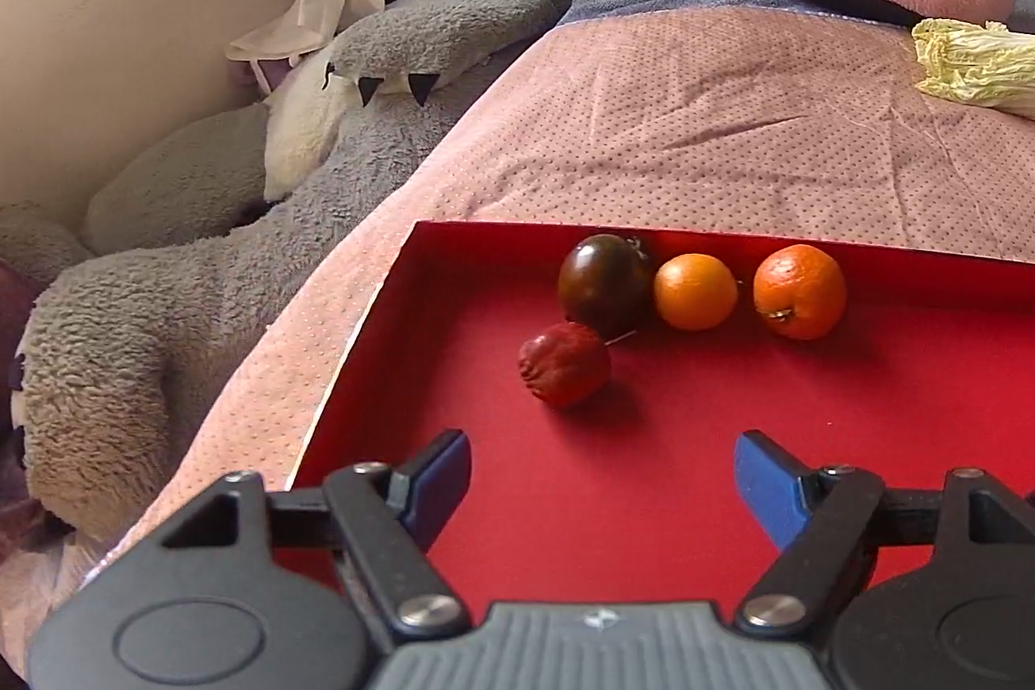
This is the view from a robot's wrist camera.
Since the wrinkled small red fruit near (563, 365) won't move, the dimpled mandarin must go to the left in the image to meet it.
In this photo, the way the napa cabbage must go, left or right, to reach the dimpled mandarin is left.
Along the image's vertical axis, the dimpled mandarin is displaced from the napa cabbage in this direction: down.
